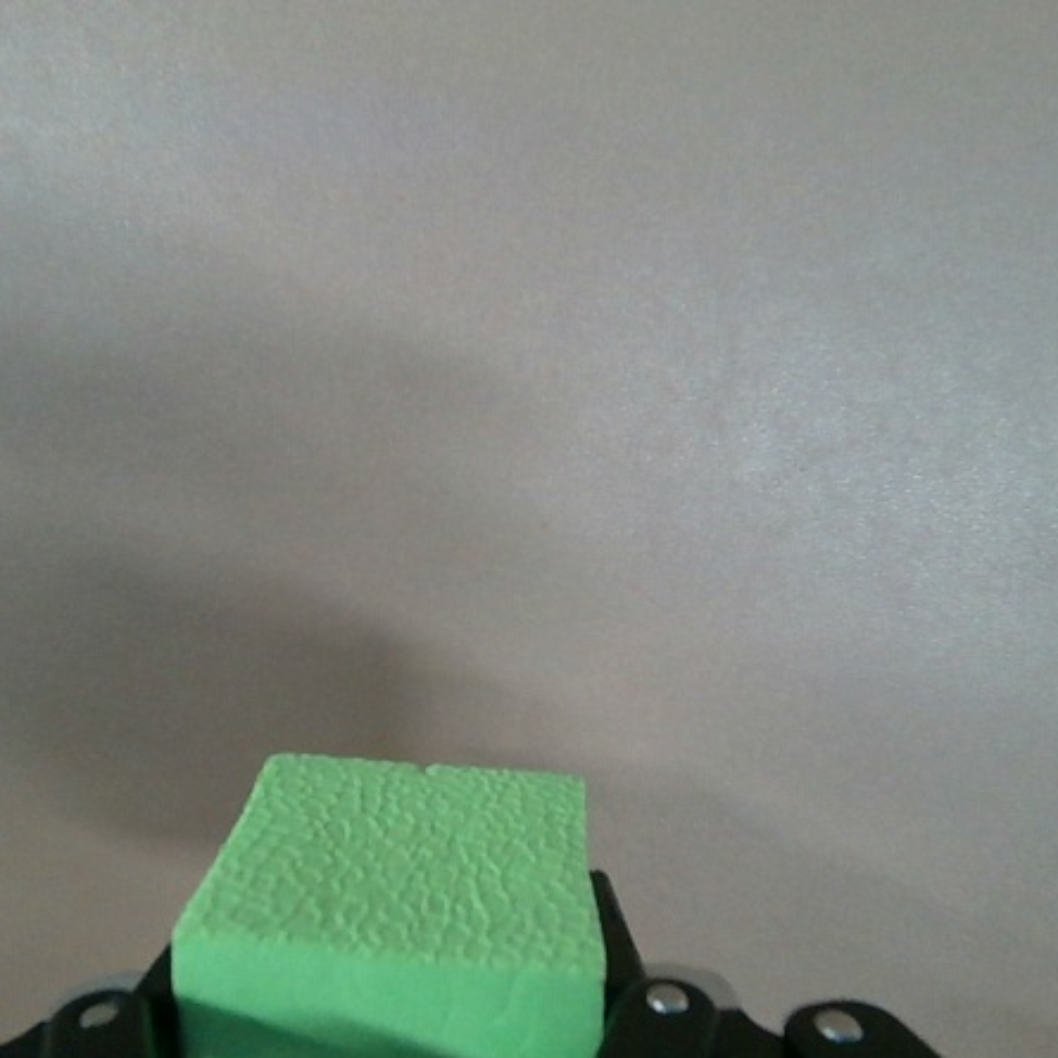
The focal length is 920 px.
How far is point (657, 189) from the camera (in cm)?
21.4
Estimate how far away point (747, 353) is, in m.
0.219
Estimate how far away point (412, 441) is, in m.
0.226
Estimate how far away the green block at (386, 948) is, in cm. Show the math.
Real span ≈ 5.8 cm
Opposite edges: (172, 948), (602, 948)
Apparent span = 602 - 172 = 430 px
Depth = focal length · real span / apparent span = 920 · 5.8 / 430 = 12.4 cm
